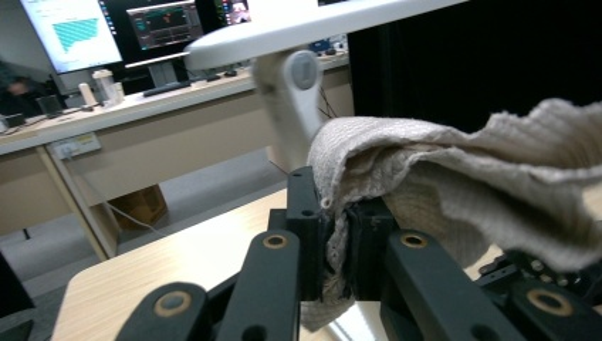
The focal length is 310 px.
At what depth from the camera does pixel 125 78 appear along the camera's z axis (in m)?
2.32

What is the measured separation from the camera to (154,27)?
1.75 meters

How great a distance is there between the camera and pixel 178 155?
64.33 inches

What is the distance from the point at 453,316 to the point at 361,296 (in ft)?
0.12

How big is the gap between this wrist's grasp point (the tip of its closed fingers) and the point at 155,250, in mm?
507

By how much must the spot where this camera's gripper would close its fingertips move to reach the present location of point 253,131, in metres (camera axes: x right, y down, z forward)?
(-0.281, -0.234, 1.667)

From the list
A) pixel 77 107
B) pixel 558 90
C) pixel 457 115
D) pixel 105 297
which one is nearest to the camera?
pixel 105 297

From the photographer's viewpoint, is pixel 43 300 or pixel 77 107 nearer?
pixel 43 300

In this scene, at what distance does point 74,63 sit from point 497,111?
4454 mm

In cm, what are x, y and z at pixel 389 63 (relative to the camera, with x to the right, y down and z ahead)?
(44.5, -53.7, 153.4)

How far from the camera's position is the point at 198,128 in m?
1.63

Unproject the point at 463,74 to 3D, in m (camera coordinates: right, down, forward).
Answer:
(0.695, -0.410, 1.305)

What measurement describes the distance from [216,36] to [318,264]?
0.279ft

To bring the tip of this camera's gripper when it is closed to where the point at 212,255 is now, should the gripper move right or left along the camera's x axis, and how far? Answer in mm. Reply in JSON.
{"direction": "left", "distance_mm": 150}

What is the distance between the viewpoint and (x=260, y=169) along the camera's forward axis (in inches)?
94.48

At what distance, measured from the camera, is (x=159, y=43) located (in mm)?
1784

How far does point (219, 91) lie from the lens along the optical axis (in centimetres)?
158.6

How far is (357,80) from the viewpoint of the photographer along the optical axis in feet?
5.31

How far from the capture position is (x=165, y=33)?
178.1 centimetres

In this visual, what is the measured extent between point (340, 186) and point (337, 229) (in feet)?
0.04

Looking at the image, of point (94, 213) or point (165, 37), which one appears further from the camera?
point (165, 37)

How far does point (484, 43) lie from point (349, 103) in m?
0.88

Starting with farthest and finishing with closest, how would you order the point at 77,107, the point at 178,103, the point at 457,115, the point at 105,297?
the point at 77,107, the point at 178,103, the point at 457,115, the point at 105,297

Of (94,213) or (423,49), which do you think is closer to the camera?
(423,49)

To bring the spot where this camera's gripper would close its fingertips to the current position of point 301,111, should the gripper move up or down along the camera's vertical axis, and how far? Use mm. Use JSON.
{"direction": "up", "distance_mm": 29}

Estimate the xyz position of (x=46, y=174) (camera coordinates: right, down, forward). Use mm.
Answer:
(-1167, 15, 1401)

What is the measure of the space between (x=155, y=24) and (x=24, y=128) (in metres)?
0.84
